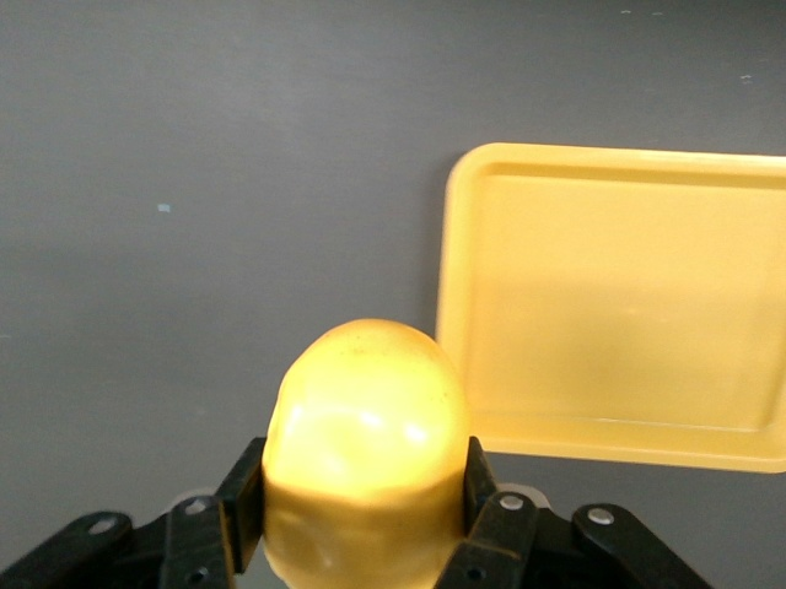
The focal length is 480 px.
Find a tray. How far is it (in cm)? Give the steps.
Pixel: (612, 312)
Opposite edges: (608, 460), (623, 150)
Apparent size = √((623 - 608)² + (460 - 150)²) = 310 px
Physical size ≈ 26.1 cm
Distance from the camera = focal length × physical size / apparent size = 480 × 26.1 / 310 = 40.4 cm
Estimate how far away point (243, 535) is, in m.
0.129
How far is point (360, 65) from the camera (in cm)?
37.8
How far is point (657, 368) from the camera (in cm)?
41.7
